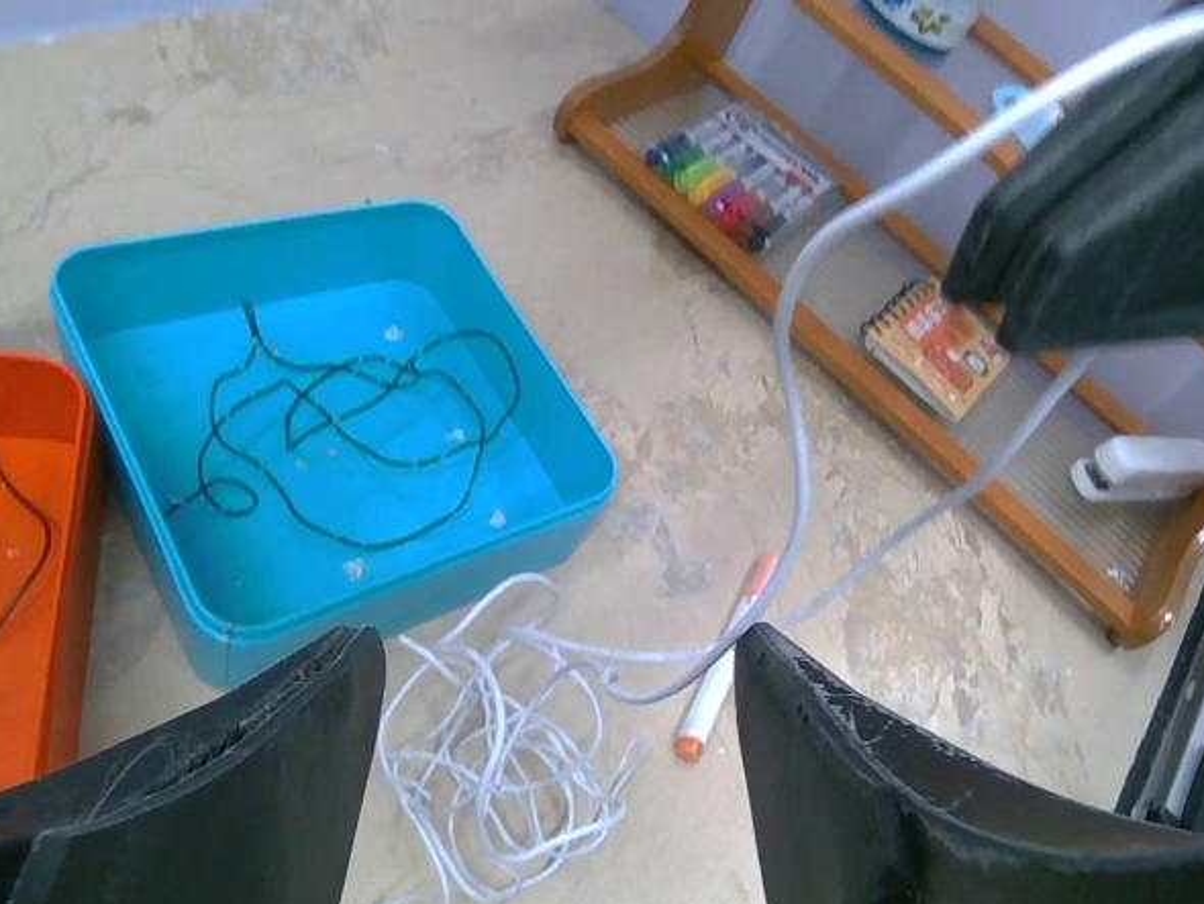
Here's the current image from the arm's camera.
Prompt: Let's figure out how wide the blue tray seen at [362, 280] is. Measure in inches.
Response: 7.4 inches.

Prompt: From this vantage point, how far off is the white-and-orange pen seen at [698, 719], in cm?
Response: 39.8 centimetres.

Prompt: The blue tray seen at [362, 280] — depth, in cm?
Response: 46.2 centimetres.

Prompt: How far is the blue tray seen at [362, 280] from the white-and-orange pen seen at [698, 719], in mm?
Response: 282 millimetres.

